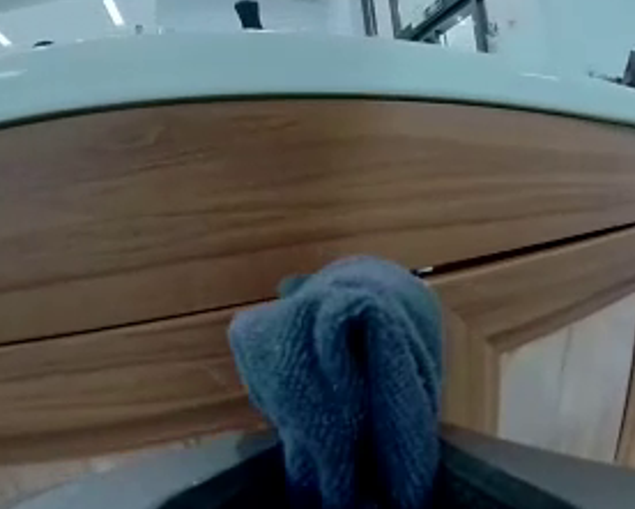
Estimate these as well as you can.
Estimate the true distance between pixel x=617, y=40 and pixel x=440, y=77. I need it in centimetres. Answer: About 268.3 centimetres.
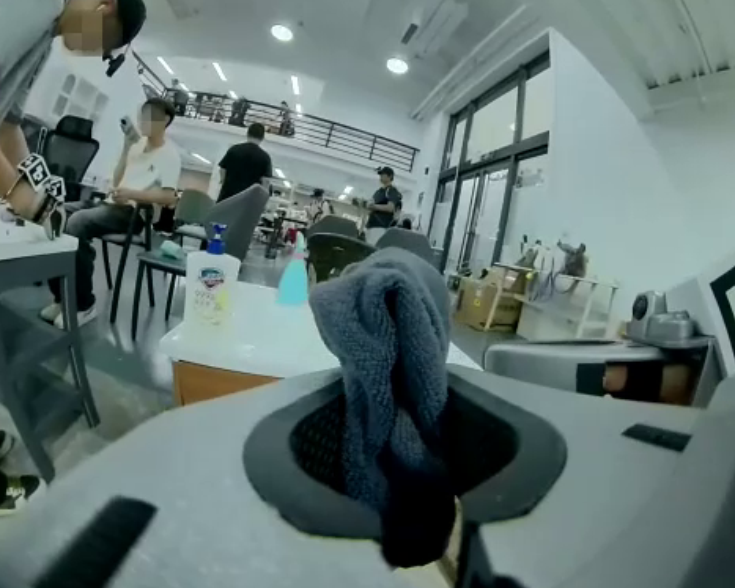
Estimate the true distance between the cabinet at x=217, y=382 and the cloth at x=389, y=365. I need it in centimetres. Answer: About 41.3 centimetres.
